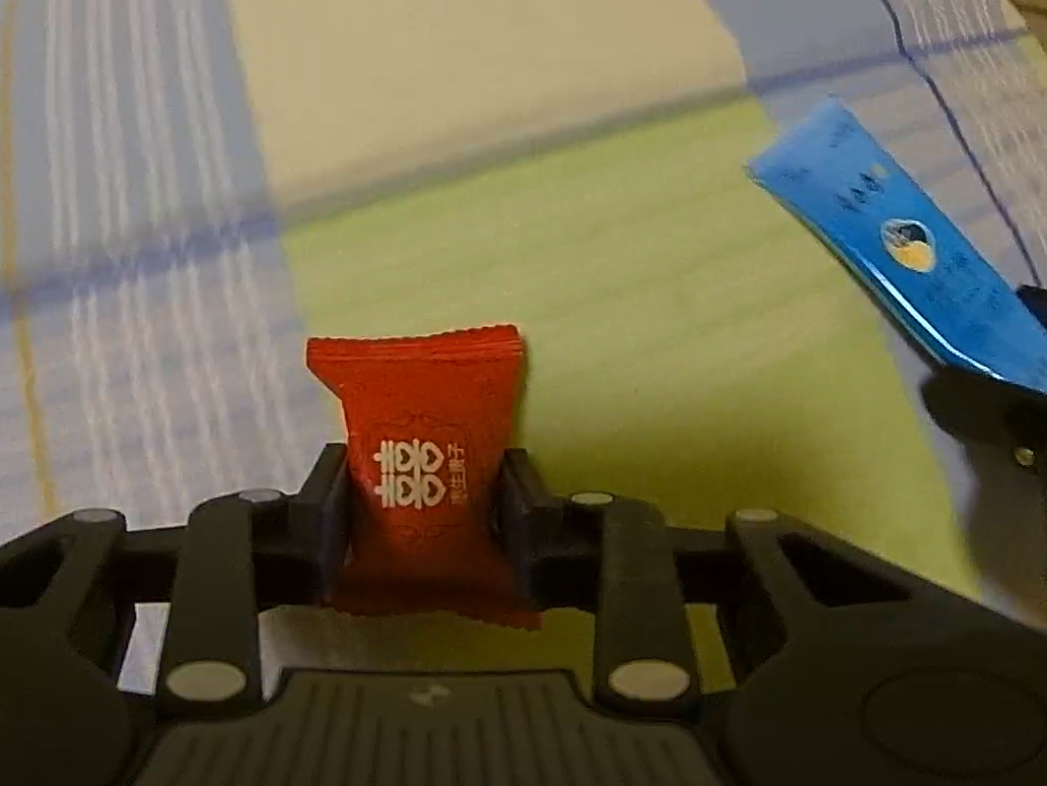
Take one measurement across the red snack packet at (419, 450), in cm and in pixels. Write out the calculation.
Physical span ~ 5.8 cm
Edges: (413, 337), (429, 611)
Span in the image = sqrt((429 - 413)**2 + (611 - 337)**2) = 274 px
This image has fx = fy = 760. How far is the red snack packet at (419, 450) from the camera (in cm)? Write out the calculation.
Distance from the camera = focal length * physical span / span in the image = 760 * 5.8 / 274 = 16.1 cm
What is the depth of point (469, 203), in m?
0.195
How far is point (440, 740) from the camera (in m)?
0.052
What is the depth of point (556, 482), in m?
0.170
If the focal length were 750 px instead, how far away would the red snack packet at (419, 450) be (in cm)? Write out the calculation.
Distance from the camera = focal length * physical span / span in the image = 750 * 5.8 / 274 = 15.9 cm
